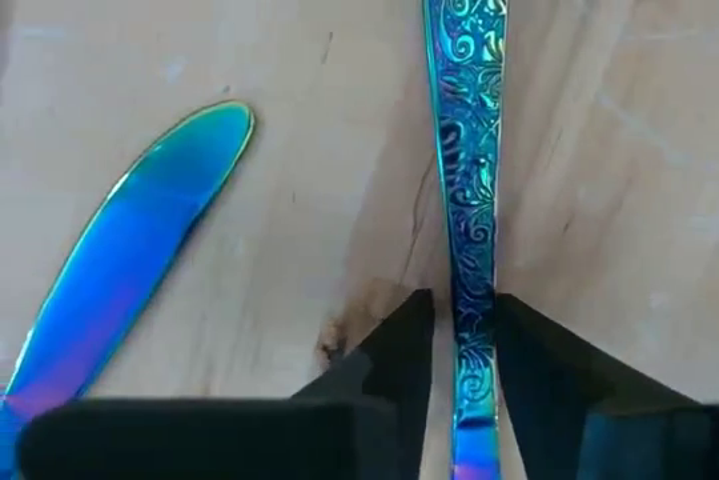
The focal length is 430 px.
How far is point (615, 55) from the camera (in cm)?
10.0
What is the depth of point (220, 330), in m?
0.104
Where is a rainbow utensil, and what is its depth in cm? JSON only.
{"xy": [155, 204], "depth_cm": 9.7}
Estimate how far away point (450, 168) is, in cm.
9.5
